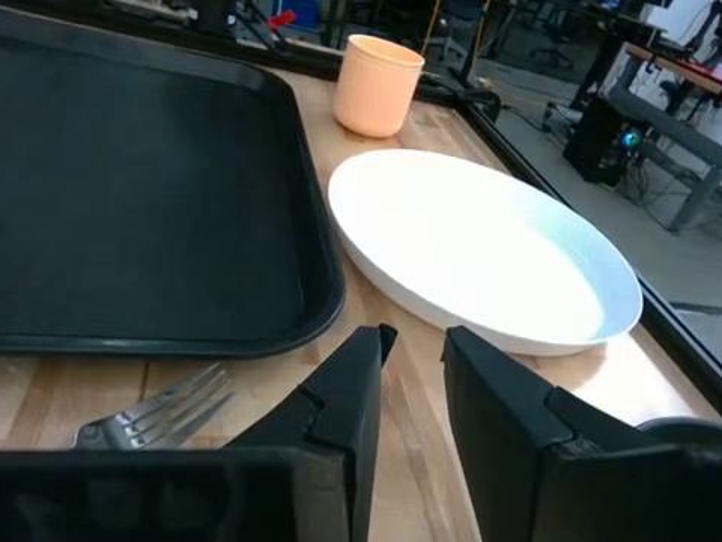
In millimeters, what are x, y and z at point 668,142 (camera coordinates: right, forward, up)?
(2302, 3557, 962)

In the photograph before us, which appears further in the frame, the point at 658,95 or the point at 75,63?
the point at 658,95

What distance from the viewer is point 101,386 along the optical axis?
9.20 inches

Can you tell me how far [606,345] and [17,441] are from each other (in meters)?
0.37

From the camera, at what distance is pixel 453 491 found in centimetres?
24.5

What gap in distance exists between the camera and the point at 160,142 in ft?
1.39

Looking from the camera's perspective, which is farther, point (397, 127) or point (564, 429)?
point (397, 127)

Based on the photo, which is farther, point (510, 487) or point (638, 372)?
point (638, 372)

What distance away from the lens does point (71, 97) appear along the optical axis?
0.44 metres

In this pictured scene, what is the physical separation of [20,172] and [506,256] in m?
0.38

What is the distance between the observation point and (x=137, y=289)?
0.949ft

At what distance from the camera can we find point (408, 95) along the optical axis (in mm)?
544

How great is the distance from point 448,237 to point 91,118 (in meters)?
0.32

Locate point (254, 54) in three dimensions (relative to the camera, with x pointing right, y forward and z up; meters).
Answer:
(-0.144, 0.674, 0.295)

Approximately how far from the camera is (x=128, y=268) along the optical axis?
30.1 cm

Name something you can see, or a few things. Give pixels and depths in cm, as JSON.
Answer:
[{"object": "tray", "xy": [94, 179], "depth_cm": 35.8}, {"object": "plate", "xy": [483, 247], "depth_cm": 43.2}, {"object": "fork", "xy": [155, 414], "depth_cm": 21.9}, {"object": "cup", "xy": [379, 86], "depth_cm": 51.8}]

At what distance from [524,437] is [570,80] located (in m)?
5.76

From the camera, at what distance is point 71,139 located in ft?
1.28
